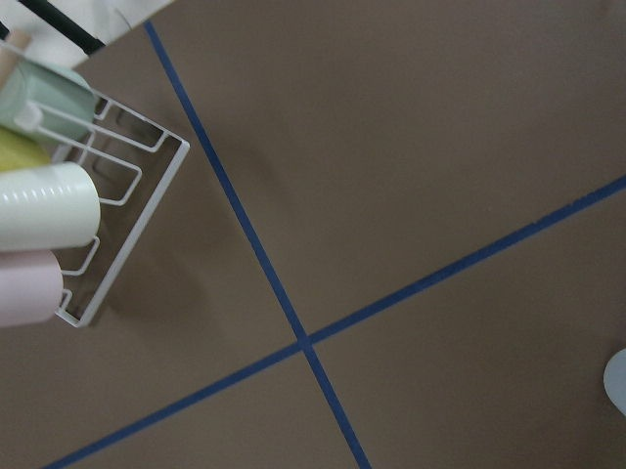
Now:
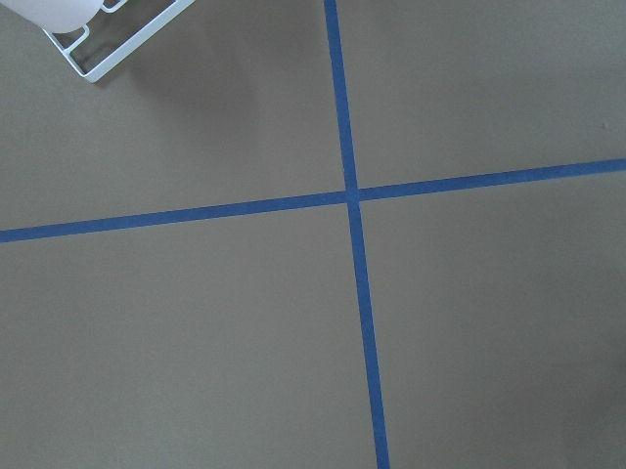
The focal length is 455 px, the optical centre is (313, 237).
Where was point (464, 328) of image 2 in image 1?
[439, 426]
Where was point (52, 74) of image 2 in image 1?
[57, 329]
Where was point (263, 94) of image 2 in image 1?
[209, 287]
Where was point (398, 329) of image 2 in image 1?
[384, 445]
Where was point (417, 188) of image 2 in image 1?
[353, 318]
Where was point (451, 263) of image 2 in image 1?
[406, 372]
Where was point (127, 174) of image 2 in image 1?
[132, 387]
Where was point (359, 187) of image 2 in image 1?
[307, 333]
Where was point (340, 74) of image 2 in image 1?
[261, 250]
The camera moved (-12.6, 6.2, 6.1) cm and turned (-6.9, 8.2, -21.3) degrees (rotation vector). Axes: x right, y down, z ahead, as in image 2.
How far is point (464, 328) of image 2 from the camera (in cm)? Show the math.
In image 1: (439, 426)
Lens distortion: small
With the camera's turn undone = (439, 426) rotated by (6.9, -8.2, 21.3) degrees = (306, 382)
Shift in x = 306 - 464 = -158 px
Pixels from centre = 306 - 313 = -7 px
Depth = (focal length × move right - pixels from centre × move ahead) / shift = (455 × (-12.6) - (-7) × 6.1) / (-158) = (-5733 - (-42.7)) / (-158) = -5690.3 / (-158) = 36.0 cm
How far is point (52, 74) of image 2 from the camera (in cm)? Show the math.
In image 1: (57, 329)
Lens distortion: small
With the camera's turn undone = (57, 329) rotated by (6.9, -8.2, 21.3) degrees = (-42, 160)
Shift in x = -42 - 52 = -94 px
Pixels from centre = -42 - 313 = -355 px
Depth = (focal length × move right - pixels from centre × move ahead) / shift = (455 × (-12.6) - (-355) × 6.1) / (-94) = (-5733 - (-2165.5)) / (-94) = -3567.5 / (-94) = 38.0 cm
